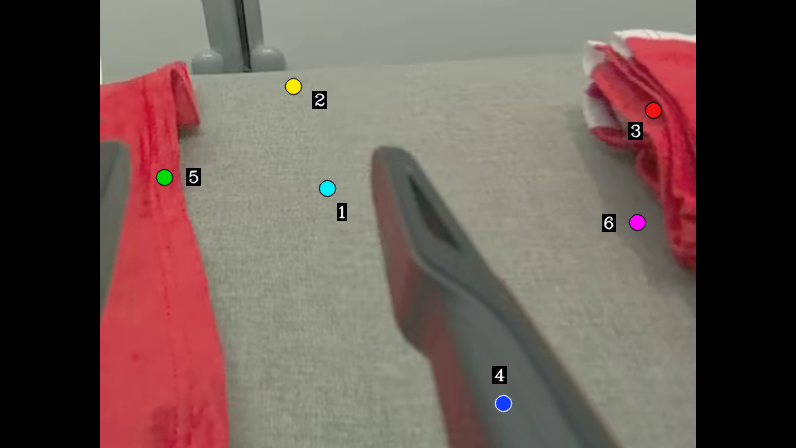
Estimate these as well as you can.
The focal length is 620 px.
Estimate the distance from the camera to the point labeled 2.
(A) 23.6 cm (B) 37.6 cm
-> B
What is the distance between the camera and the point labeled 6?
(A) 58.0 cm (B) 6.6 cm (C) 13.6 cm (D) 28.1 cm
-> D
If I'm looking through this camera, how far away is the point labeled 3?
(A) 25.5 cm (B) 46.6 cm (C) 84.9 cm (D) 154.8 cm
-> A
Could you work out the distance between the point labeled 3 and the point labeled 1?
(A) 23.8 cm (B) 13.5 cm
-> B
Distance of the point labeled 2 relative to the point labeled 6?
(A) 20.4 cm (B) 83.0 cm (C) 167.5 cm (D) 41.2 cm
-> A
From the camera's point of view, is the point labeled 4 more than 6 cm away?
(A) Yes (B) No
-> A
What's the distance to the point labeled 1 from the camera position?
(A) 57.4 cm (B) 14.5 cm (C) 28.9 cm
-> C
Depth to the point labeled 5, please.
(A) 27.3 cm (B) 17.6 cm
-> A
